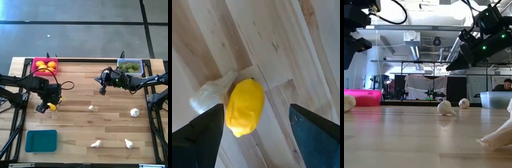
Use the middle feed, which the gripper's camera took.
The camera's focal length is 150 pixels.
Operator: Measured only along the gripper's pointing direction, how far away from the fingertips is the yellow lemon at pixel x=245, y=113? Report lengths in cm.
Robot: 5.1 cm
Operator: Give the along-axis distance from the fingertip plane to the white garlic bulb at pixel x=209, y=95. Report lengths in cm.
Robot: 6.3 cm
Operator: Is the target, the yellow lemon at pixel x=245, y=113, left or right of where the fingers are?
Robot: left
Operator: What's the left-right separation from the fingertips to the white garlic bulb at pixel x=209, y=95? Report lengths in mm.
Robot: left: 51 mm
